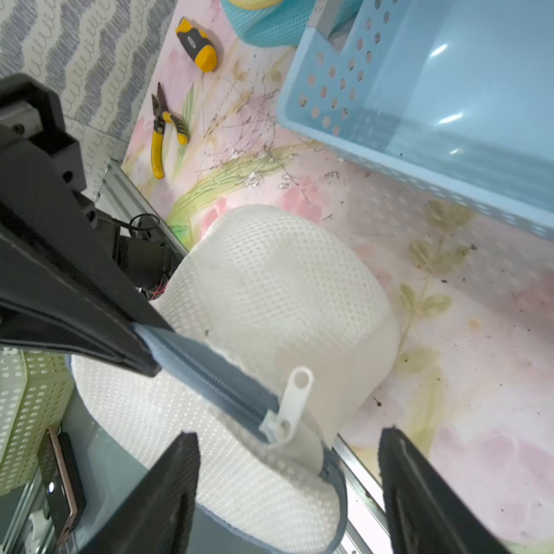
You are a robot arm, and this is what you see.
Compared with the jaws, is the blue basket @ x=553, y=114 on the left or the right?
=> right
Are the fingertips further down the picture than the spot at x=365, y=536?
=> no
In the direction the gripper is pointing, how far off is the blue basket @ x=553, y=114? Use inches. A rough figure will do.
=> 6 inches
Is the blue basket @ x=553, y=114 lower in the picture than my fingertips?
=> no
